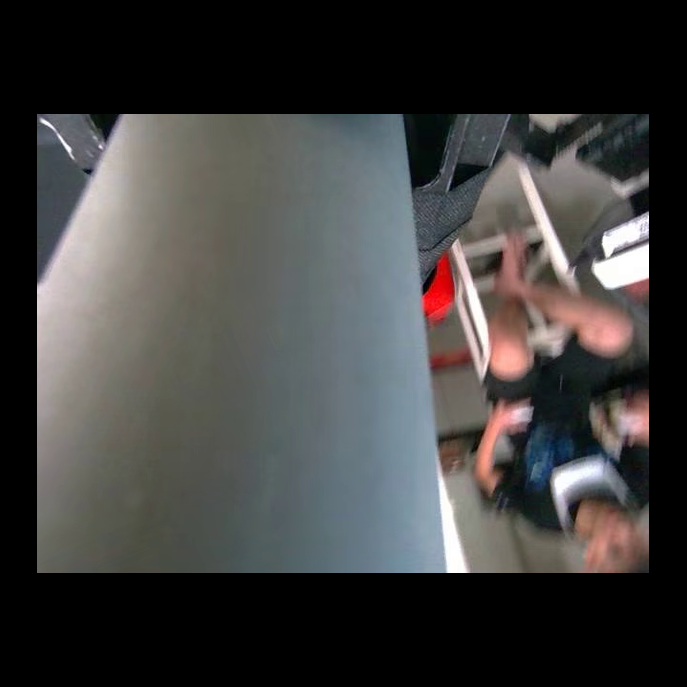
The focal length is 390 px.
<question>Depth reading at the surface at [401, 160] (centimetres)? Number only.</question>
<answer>6.1</answer>
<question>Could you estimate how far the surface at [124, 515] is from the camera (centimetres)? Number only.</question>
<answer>3.3</answer>
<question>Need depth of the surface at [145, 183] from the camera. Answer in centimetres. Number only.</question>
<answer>5.1</answer>
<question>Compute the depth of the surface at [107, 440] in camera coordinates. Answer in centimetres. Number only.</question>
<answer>3.6</answer>
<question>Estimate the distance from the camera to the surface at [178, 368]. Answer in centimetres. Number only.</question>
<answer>3.8</answer>
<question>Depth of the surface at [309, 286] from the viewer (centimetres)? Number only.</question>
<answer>4.4</answer>
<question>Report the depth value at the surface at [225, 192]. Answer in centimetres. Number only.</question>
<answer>4.8</answer>
